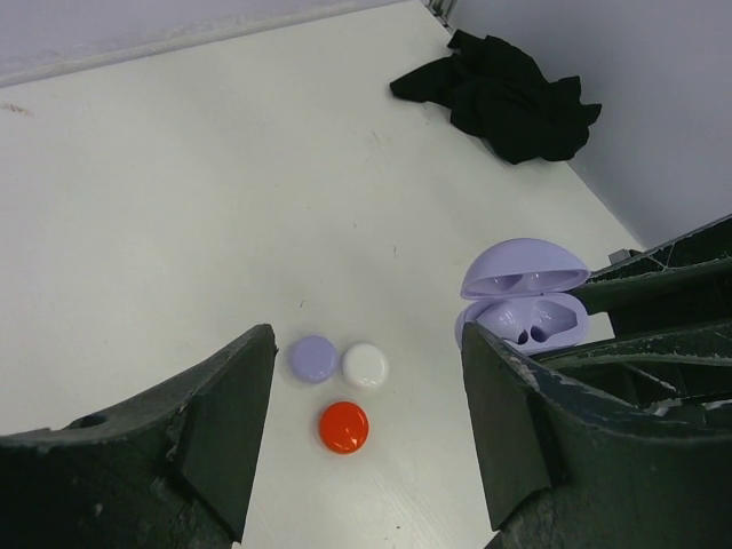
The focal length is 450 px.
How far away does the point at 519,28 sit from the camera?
74.7cm

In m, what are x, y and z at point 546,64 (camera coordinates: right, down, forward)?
(0.290, -0.350, 0.741)

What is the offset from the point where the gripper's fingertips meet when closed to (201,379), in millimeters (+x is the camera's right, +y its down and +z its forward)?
(-35, 4, -53)

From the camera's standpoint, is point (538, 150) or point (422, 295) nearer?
point (422, 295)

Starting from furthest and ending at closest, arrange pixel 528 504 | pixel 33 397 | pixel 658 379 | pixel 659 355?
pixel 33 397 → pixel 658 379 → pixel 659 355 → pixel 528 504

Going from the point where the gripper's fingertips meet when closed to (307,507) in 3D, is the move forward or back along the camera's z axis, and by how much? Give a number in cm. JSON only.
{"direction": "forward", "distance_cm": 25.6}

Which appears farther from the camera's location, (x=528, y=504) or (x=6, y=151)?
(x=6, y=151)

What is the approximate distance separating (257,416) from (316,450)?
0.330m

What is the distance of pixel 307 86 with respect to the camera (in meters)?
0.629

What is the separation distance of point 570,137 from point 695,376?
1.801ft

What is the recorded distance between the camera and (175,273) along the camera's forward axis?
1.518ft

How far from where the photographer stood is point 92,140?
50.0 centimetres

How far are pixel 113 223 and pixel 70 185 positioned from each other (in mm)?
64

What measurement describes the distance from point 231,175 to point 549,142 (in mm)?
447

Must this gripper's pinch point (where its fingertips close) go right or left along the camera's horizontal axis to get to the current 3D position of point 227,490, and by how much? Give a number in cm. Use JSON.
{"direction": "left", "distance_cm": 3.0}

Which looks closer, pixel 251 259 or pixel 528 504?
pixel 528 504

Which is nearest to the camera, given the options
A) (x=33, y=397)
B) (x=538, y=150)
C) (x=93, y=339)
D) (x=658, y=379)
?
(x=658, y=379)

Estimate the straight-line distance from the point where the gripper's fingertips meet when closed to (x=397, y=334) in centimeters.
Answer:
36.1

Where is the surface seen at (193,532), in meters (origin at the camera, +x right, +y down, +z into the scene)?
(-0.033, 0.048, 0.081)

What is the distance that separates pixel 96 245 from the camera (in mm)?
452

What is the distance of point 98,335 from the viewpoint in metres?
0.417

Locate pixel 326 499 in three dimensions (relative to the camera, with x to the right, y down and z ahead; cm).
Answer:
(-4.3, 21.0, 41.3)

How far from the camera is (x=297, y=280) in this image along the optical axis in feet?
1.637

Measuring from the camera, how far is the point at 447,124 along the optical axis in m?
0.679

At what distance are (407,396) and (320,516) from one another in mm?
144

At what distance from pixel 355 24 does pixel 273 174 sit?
1.110 ft

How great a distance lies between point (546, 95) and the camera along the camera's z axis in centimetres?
65.3
